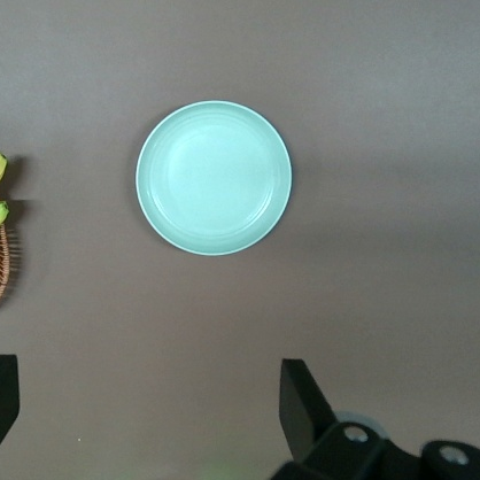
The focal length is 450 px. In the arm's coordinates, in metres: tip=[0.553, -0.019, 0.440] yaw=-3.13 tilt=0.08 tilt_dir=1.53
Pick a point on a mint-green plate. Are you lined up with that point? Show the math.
Mint-green plate: pixel (214, 170)
Spot straight below the gripper: (171, 208)
Gap right in the image ≈ 0.057 m
Gap up in the image ≈ 0.049 m
Image right, in the arm's axes = (cos(yaw), sin(yaw)) = (cos(-3.13), sin(-3.13)) = (-1.000, -0.012)
Image up, in the arm's axes = (-sin(yaw), cos(yaw)) = (0.012, -1.000)
Move = gap right × image right + gap up × image up = 0.057 × (-1.000, -0.012) + 0.049 × (0.012, -1.000) = (-0.056, -0.050) m
Goal = tip + move = (0.553, -0.019) + (-0.056, -0.050) = (0.497, -0.069) m
Distance to move = √((-0.056)² + (-0.050)²) = 0.075 m
Lined up (within 0.02 m)? 0.075 ≥ 0.02, so no
